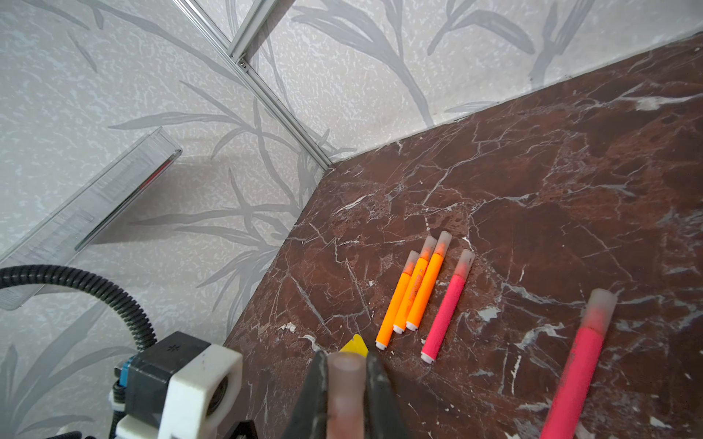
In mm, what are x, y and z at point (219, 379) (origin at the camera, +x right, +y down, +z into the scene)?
(-61, 73, 123)

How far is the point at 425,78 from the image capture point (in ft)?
1.699

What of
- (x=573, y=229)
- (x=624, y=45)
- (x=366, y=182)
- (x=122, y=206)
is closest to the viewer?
(x=573, y=229)

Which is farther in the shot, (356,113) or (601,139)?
(356,113)

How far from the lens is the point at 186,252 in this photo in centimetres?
60.8

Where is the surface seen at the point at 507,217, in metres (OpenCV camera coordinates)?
(0.209, -0.005, 0.313)

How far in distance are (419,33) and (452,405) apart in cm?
54.3

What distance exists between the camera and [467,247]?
32.6cm

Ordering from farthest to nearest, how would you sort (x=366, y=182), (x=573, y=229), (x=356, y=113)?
1. (x=356, y=113)
2. (x=366, y=182)
3. (x=573, y=229)

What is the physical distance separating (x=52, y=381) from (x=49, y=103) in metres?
0.492

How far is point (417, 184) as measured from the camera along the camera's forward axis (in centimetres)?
46.8

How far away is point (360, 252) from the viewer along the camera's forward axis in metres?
0.462

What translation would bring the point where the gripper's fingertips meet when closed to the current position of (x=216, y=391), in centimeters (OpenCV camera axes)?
(-6.4, 3.2, 3.3)

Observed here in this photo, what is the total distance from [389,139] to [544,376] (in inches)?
21.59

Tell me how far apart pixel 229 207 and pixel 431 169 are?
1.720 feet

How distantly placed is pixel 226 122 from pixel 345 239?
0.466 metres

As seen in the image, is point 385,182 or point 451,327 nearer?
point 451,327

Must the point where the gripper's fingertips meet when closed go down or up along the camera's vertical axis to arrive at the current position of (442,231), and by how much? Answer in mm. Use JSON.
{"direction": "up", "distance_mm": 37}

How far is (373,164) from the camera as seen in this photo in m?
0.630

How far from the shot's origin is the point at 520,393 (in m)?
0.213

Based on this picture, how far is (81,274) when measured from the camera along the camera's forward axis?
0.144 metres

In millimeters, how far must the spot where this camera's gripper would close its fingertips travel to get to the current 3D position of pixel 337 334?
309

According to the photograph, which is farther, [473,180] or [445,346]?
[473,180]

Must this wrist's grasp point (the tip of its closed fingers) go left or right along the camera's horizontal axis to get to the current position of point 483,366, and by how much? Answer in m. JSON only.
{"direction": "right", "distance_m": 0.138}

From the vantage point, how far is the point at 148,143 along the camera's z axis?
1.547ft

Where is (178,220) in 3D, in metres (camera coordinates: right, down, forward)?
(-0.396, -0.002, 0.600)

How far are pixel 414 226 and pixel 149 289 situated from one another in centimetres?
59.0
